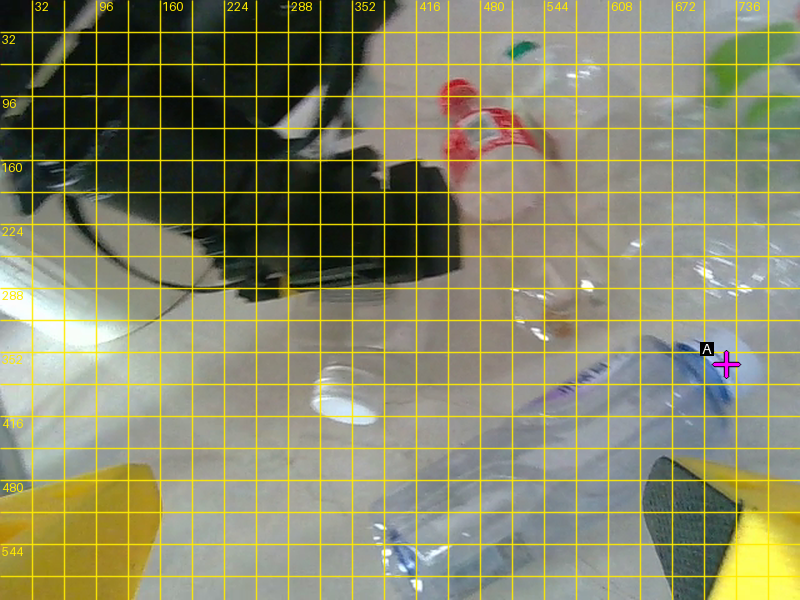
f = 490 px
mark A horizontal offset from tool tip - right 14.4 cm
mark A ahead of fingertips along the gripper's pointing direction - 11.3 cm
